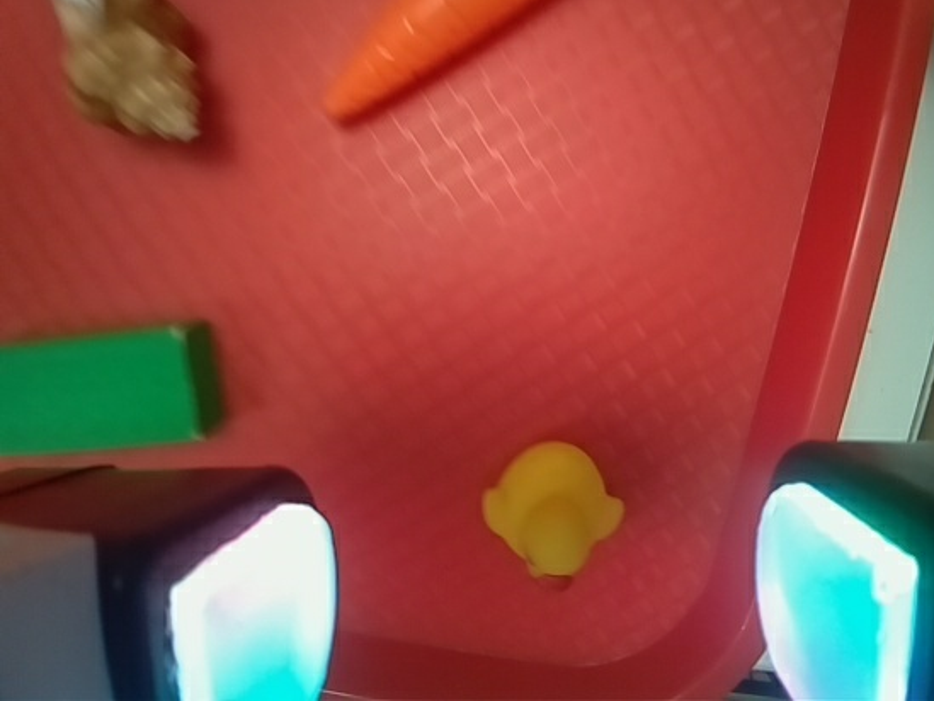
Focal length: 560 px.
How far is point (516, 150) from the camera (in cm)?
14.8
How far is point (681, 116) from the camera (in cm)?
15.2
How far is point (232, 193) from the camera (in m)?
0.143
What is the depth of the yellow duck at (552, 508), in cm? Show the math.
Actual size ≈ 3.1 cm
Edge pixels: (512, 550), (596, 465)
Size in pixels = √((596 - 512)² + (550 - 465)²) = 120 px
Depth = focal length × actual size / size in pixels = 560 × 3.1 / 120 = 14.5 cm
